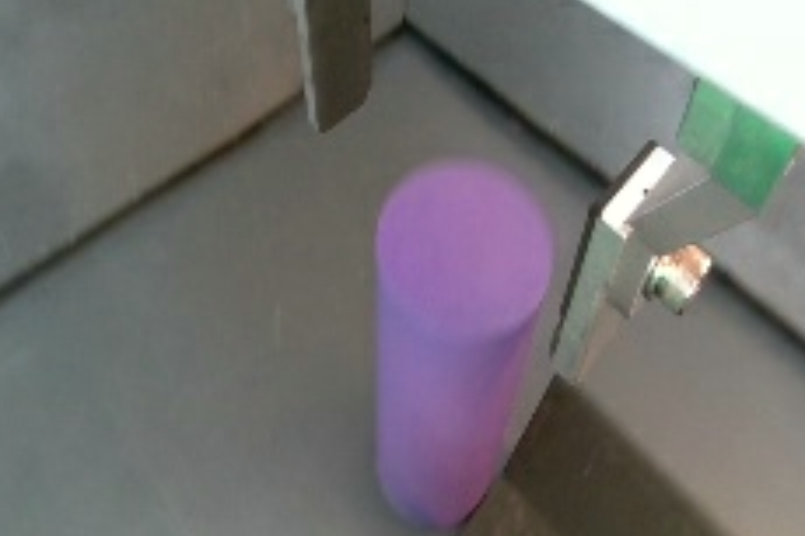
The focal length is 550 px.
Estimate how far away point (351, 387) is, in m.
0.25
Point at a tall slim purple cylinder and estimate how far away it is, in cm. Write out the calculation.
Position in the image: (463, 253)
Endpoints: (379, 345), (526, 345)
Apparent size = 526 - 379 = 147 px
Real size ~ 4.2 cm
Depth = focal length * real size / apparent size = 550 * 4.2 / 147 = 15.7 cm
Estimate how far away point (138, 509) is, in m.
0.22
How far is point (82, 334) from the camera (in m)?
0.25
